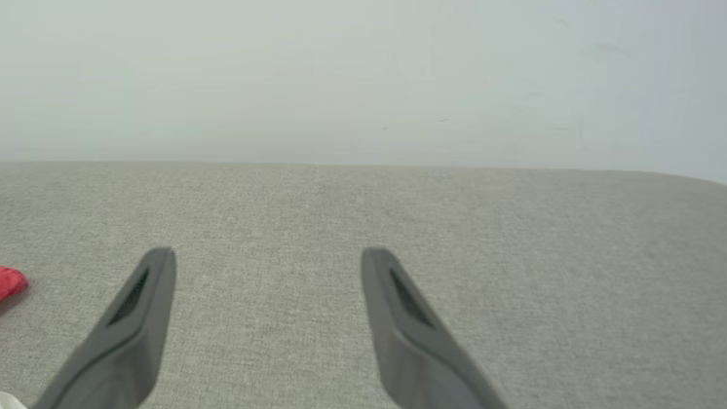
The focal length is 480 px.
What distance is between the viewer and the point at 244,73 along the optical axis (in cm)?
58.9

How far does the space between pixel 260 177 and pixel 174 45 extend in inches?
9.55

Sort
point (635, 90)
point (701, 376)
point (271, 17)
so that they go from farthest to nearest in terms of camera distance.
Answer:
1. point (635, 90)
2. point (271, 17)
3. point (701, 376)

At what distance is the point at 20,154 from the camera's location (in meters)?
0.643

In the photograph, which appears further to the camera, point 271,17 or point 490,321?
point 271,17

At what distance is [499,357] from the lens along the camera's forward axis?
28.5 cm

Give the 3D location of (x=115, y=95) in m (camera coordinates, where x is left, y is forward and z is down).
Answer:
(0.331, 0.599, -0.150)

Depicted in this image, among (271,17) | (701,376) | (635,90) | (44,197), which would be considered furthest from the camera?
(635,90)

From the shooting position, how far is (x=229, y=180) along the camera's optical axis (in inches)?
17.68

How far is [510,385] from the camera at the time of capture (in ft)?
0.890

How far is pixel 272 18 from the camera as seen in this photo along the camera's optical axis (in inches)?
21.89

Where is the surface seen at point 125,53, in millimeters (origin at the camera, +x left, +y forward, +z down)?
(300, 569, -196)

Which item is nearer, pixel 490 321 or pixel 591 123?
pixel 490 321

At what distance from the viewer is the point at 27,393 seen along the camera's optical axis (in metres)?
0.232

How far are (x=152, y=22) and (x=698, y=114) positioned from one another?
2.135 feet

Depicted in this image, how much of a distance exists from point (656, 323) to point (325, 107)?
419 millimetres

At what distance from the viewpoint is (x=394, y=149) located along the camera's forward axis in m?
0.648

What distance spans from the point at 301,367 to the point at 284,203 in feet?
0.580

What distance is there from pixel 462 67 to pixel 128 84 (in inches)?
16.45

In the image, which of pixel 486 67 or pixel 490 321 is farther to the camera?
pixel 486 67

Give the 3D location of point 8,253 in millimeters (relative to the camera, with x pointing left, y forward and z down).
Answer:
(279, 327, 37)

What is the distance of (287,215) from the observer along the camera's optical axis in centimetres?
39.0

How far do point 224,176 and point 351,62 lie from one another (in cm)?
22.4
